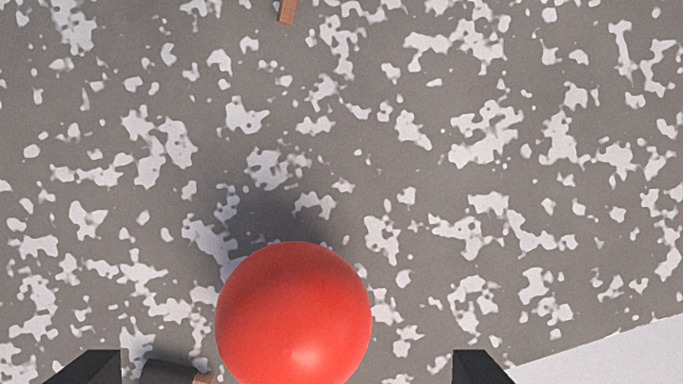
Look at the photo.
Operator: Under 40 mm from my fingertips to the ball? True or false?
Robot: false
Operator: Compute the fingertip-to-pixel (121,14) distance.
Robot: about 189 mm
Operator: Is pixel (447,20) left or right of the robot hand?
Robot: right
